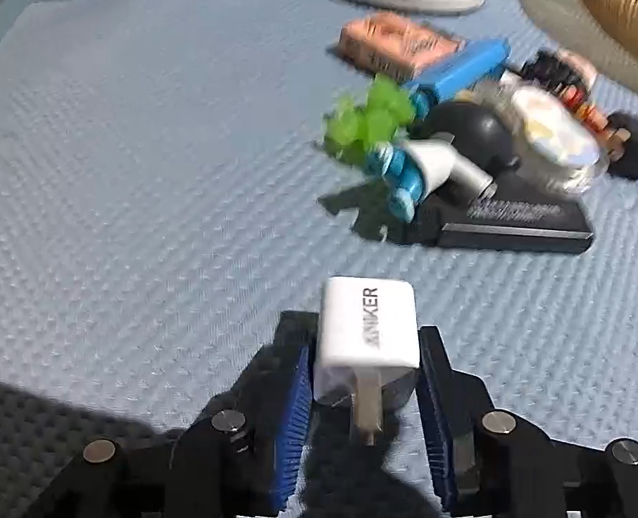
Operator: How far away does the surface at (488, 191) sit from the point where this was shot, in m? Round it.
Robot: Depth: 0.16 meters.
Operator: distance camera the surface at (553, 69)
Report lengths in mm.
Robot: The camera is 201 millimeters from the surface at (553, 69).
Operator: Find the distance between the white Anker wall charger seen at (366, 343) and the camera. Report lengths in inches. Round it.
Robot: It's roughly 4 inches from the lens.
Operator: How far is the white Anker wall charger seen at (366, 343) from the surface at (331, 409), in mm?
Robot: 34 millimeters
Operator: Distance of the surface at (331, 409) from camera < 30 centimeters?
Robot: Yes
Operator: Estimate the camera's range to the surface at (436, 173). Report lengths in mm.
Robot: Somewhere near 145 millimeters.
